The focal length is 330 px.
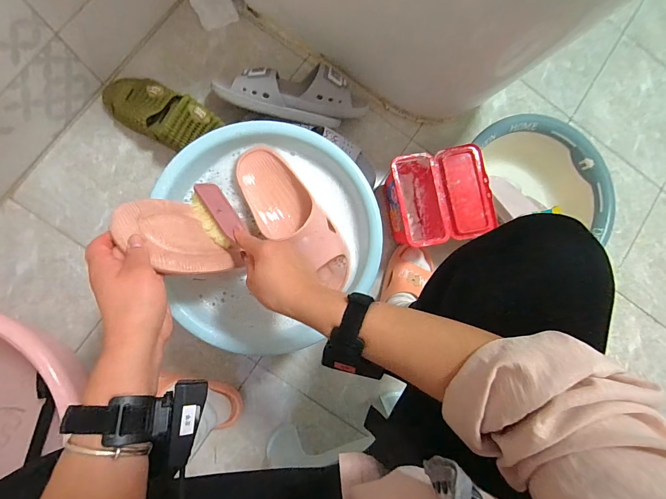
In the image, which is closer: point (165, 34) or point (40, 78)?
point (40, 78)

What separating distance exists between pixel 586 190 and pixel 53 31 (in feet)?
3.649

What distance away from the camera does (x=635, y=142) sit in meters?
0.980

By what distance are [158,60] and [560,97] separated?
3.415 feet

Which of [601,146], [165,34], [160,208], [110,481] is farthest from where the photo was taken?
[601,146]

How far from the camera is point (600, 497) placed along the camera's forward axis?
18.4 cm

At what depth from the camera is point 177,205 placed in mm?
426

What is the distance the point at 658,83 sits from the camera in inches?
40.91

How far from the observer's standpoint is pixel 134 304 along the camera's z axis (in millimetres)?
296

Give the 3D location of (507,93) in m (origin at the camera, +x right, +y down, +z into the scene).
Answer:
(0.468, -0.420, 0.899)

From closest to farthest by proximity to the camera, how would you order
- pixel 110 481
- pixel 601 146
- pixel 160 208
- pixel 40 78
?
1. pixel 110 481
2. pixel 160 208
3. pixel 40 78
4. pixel 601 146

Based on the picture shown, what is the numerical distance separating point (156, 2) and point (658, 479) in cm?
100.4

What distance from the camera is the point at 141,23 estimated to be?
0.701m

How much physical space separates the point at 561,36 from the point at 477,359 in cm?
59.8

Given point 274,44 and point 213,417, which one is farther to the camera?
point 274,44

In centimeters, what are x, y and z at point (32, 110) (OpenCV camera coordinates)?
(-55.5, -25.7, 61.8)

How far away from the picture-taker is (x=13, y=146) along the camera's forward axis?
625mm

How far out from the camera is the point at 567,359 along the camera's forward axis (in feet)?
0.758

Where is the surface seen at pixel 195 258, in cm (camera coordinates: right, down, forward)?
(-16.4, 1.1, 40.0)

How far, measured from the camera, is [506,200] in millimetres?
723

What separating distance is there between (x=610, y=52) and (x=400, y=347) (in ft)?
4.060

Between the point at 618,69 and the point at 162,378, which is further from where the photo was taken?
the point at 618,69

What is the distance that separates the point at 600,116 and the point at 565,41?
547mm
